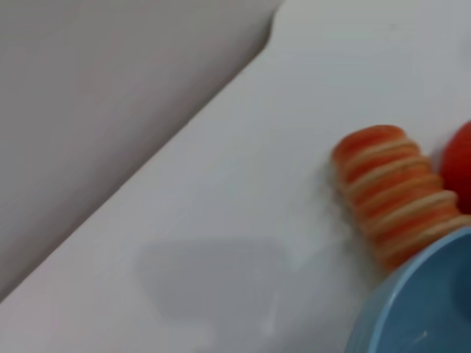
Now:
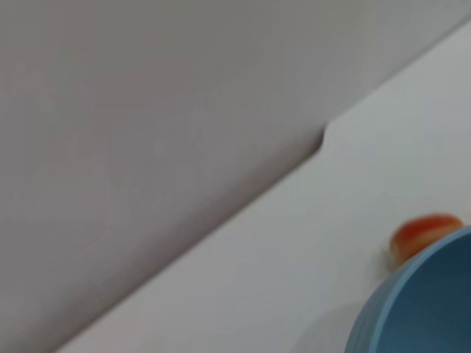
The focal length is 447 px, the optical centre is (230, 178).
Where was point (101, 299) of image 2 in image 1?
[54, 242]
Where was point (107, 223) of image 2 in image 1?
[42, 175]
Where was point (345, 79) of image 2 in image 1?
out of view
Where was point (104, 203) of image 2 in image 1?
[33, 157]
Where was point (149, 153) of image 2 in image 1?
[75, 97]
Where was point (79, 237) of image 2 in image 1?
[15, 194]
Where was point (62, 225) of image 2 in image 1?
out of view
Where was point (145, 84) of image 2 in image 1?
[51, 26]
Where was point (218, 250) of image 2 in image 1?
[165, 188]
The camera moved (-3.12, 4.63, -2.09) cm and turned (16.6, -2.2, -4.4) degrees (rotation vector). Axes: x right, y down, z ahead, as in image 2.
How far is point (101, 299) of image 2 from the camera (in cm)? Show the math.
Same point in image 1: (54, 242)
Lens distortion: small
With the camera's turn undone = (54, 242) rotated by (-16.6, 2.2, 4.4) degrees = (50, 367)
Parallax in y = 367 - 299 = 68 px
Pixels from centre = 367 - 178 = 189 px
Depth = (focal length · move down - pixels from centre · move ahead) / parallax = (447 · 4.63 - 189 · (-2.09)) / 68 = (2069.61 - (-395.01)) / 68 = 2464.62 / 68 = 36.2 cm
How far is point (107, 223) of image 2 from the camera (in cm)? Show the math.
Same point in image 1: (42, 175)
Lens distortion: small
With the camera's turn undone = (42, 175) rotated by (-16.6, 2.2, 4.4) degrees = (51, 292)
Parallax in y = 292 - 223 = 69 px
Pixels from centre = 292 - 178 = 114 px
Depth = (focal length · move down - pixels from centre · move ahead) / parallax = (447 · 4.63 - 114 · (-2.09)) / 69 = (2069.61 - (-238.26)) / 69 = 2307.87 / 69 = 33.4 cm
